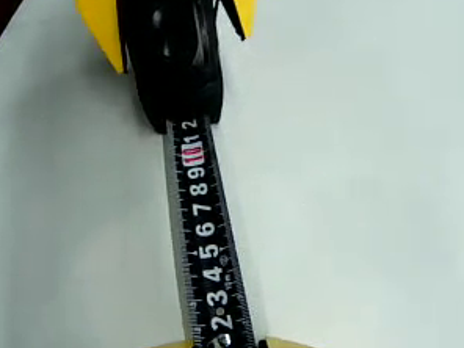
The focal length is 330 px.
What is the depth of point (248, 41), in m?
0.223
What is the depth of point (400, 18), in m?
0.246
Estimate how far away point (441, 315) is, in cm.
12.5
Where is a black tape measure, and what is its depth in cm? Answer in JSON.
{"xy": [218, 319], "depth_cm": 11.6}
